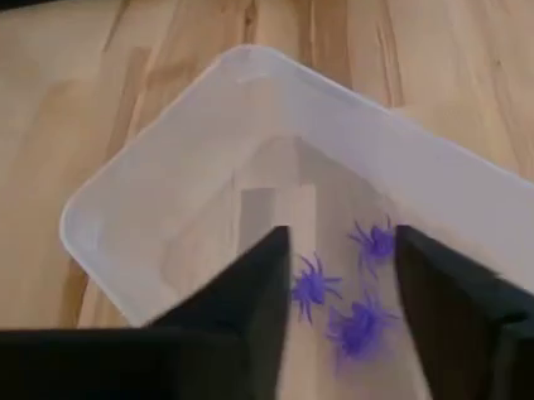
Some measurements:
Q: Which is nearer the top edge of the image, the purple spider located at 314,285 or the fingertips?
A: the fingertips
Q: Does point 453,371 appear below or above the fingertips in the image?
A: below
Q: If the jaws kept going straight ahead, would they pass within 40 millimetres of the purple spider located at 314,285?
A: nope
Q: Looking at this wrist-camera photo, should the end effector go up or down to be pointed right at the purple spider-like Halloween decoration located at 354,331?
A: down
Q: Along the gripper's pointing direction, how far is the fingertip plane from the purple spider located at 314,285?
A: 75 millimetres
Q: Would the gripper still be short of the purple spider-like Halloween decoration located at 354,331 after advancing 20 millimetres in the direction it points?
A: yep
